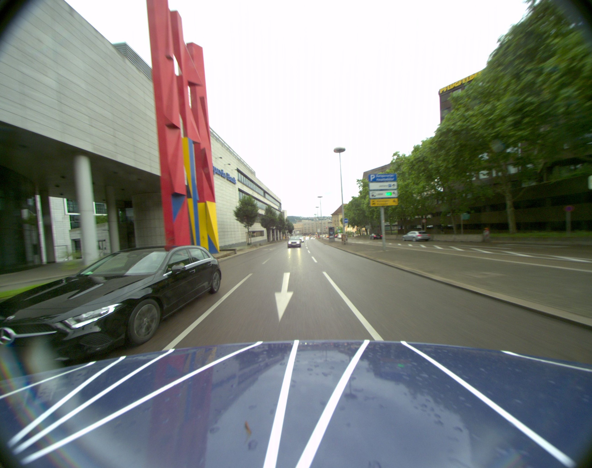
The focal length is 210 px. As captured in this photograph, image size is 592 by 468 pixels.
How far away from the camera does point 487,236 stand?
20913 millimetres

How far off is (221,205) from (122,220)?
45.8ft

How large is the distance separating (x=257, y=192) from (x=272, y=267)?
42539 millimetres

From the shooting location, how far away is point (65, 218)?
6367 centimetres

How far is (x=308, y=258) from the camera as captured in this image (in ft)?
46.7

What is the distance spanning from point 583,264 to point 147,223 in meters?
33.1

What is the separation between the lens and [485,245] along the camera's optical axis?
55.6ft

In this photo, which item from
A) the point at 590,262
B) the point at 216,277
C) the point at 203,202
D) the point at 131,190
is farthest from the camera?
the point at 131,190

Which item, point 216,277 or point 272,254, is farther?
point 272,254

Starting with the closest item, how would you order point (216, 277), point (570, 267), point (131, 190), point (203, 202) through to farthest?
point (216, 277) → point (570, 267) → point (203, 202) → point (131, 190)

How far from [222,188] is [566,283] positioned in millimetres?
32197

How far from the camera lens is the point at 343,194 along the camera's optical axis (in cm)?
2574

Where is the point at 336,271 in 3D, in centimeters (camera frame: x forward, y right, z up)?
(914, 175, -152)

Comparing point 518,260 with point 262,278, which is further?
point 518,260

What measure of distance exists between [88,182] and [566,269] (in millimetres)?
22964

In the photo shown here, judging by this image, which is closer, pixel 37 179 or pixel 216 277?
pixel 216 277

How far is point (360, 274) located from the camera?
8193mm

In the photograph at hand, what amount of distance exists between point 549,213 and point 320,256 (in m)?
26.7

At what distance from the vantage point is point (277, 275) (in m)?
8.68

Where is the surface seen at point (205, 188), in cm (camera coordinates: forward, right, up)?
(1589, -700, 368)

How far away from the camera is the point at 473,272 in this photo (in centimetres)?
679

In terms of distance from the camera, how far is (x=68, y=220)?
64175mm

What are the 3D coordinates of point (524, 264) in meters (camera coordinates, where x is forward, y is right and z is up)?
(8.01, 8.75, -1.08)
